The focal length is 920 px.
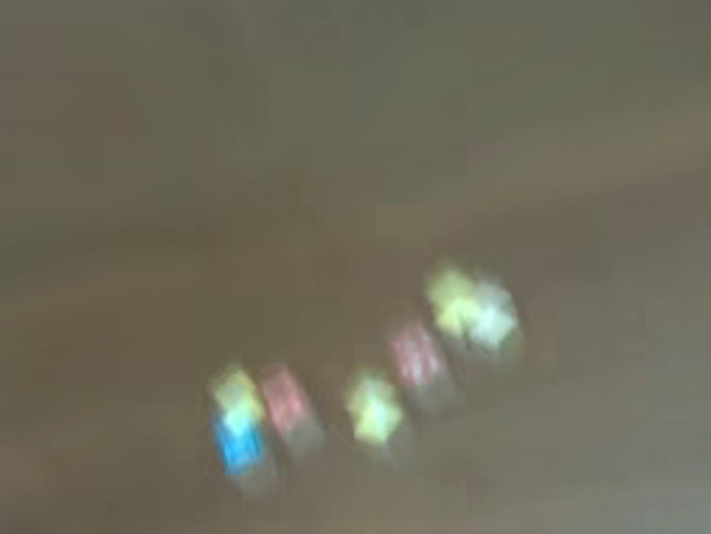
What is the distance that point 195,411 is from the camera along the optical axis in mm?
799

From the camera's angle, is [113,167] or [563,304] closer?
[563,304]

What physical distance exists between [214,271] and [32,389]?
0.212 metres

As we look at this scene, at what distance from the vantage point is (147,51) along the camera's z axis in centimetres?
86.0

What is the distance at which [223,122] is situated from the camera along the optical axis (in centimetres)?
89.7

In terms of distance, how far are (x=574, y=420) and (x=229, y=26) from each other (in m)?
0.457

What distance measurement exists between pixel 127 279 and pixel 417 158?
0.337m

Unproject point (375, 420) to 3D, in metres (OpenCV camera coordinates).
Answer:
(0.016, 0.118, 0.697)

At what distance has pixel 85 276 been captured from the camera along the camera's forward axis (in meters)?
1.034

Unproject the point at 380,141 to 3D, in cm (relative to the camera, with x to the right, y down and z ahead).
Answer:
(2.7, -11.7, 88.3)

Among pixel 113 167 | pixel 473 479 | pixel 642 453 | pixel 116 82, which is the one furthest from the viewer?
pixel 113 167

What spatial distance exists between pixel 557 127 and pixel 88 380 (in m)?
0.502

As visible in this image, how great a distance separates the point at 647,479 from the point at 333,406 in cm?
26.8

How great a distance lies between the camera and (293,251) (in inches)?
35.66

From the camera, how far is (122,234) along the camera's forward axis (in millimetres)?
1026

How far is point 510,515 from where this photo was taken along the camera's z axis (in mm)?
588

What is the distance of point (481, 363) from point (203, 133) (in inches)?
15.03

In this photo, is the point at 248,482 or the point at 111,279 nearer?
the point at 248,482

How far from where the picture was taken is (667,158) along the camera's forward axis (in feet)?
2.528

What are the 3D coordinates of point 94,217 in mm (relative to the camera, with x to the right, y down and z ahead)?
(-275, -50, 1017)

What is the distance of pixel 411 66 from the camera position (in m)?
0.822

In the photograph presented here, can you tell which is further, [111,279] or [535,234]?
[111,279]

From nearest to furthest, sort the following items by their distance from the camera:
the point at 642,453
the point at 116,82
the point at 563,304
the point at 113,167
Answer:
1. the point at 642,453
2. the point at 563,304
3. the point at 116,82
4. the point at 113,167
